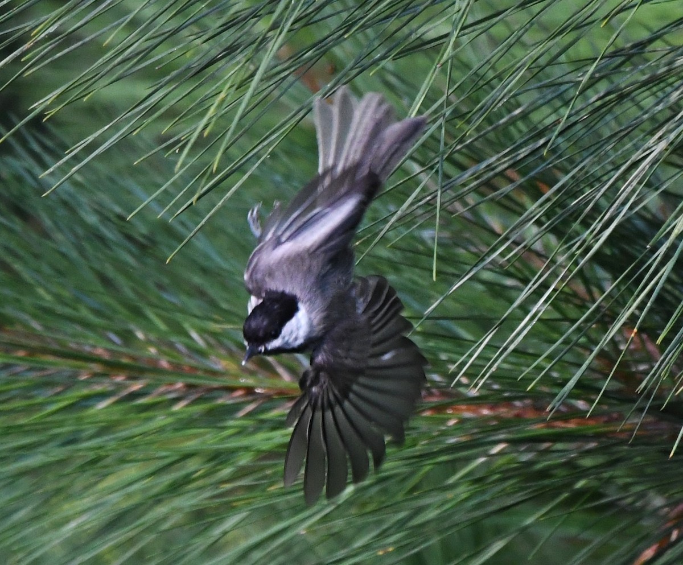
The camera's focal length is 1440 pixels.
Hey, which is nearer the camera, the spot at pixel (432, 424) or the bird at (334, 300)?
The spot at pixel (432, 424).

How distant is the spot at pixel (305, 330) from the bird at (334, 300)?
0.016 metres.

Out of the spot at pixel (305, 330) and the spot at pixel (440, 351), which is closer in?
The spot at pixel (440, 351).

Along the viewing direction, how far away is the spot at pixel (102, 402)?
0.411 metres.

